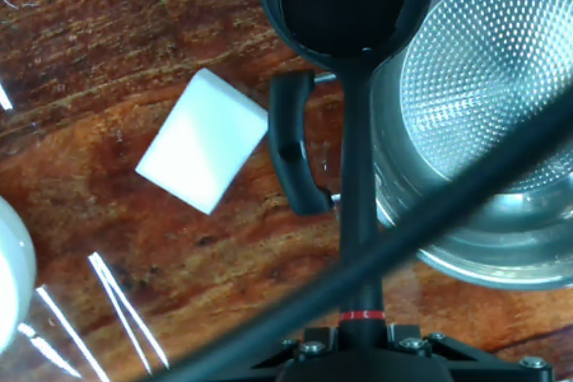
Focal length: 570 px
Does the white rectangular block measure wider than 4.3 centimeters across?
Yes.
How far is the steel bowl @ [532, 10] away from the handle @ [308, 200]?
23.7 centimeters.
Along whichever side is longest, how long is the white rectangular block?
10.4 centimeters.
